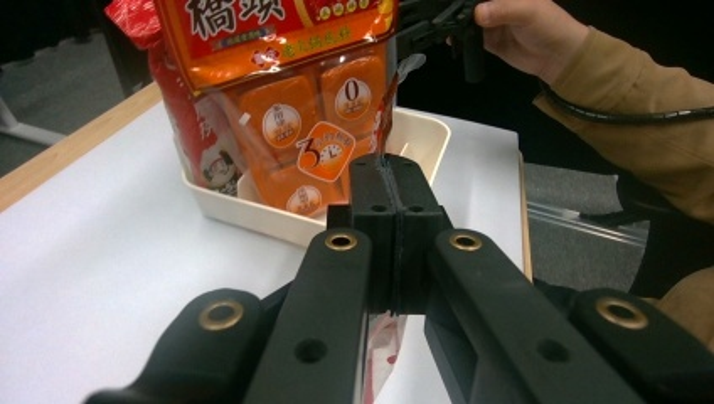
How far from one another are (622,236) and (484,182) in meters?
1.199

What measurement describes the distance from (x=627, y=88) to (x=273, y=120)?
361mm

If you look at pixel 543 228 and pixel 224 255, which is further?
pixel 543 228

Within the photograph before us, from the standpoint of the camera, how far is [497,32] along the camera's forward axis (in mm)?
394

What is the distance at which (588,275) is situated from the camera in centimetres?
119.0

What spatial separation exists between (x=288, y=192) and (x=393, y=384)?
17.9cm

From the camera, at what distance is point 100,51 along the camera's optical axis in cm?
209.8

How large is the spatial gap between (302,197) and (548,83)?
1.014 feet

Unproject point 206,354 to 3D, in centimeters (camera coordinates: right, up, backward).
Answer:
(-2.1, -2.1, -5.1)

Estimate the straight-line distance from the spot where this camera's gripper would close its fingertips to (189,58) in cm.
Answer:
20.9

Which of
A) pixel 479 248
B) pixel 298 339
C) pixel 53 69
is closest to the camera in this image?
pixel 298 339

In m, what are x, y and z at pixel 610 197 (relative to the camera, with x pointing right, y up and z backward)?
(1.026, 0.020, -1.468)

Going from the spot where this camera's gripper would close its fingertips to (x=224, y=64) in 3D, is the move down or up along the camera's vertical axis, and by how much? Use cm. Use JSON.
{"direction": "up", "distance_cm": 9.4}

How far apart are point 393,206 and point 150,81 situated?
1.635 metres

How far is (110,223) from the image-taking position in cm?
35.9

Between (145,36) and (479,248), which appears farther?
(145,36)

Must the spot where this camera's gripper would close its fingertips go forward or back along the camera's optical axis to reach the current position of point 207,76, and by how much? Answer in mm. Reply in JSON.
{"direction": "forward", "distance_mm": 151}

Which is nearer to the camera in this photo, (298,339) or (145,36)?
(298,339)

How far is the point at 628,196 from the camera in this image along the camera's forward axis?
1.424 feet

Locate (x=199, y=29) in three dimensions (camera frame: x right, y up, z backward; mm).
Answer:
(-105, 116, -243)

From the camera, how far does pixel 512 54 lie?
1.331ft

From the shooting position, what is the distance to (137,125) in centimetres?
48.2

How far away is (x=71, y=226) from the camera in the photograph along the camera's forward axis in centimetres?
35.4

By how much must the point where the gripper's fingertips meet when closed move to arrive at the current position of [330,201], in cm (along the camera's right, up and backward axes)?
(-3.0, -0.3, -25.3)

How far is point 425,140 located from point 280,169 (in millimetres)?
155

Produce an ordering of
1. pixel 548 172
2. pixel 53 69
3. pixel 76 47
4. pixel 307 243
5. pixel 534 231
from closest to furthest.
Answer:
1. pixel 307 243
2. pixel 534 231
3. pixel 548 172
4. pixel 53 69
5. pixel 76 47

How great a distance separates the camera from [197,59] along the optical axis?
0.253m
